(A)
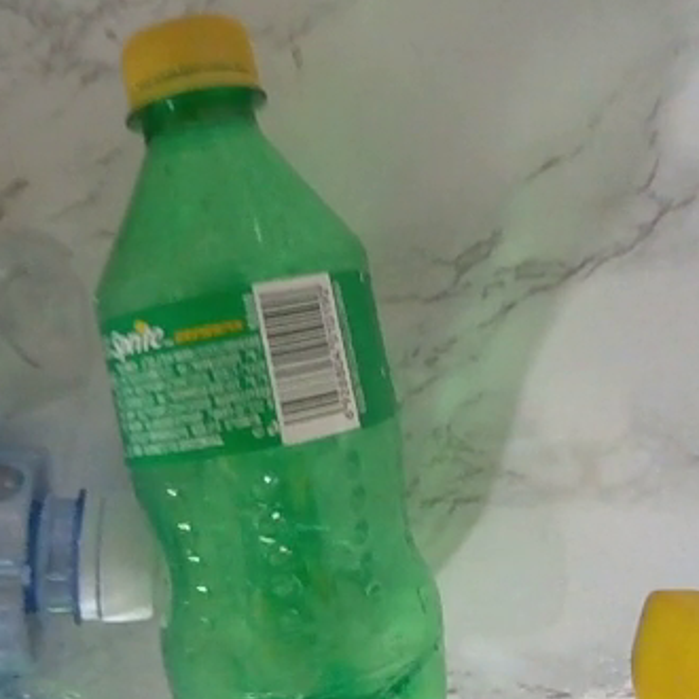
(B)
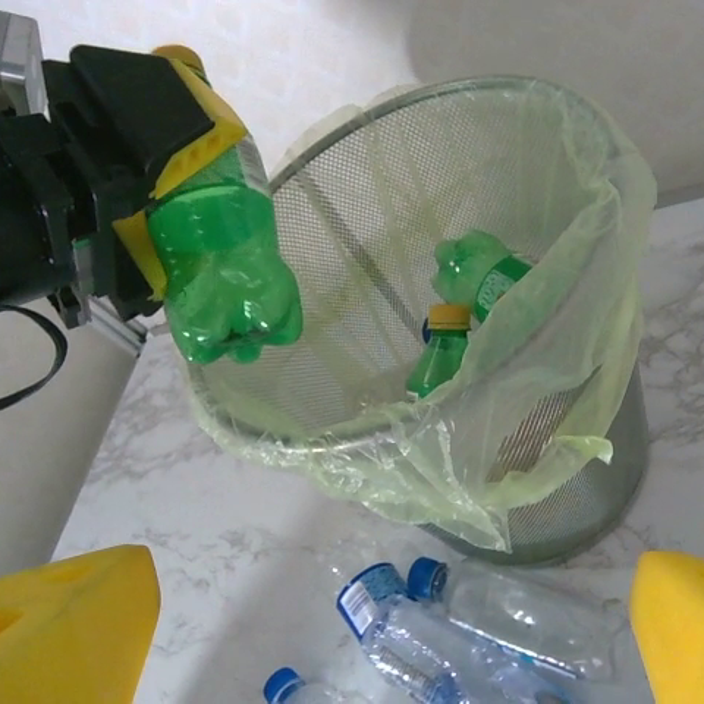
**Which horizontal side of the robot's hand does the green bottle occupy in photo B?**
right

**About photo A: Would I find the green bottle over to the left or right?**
left

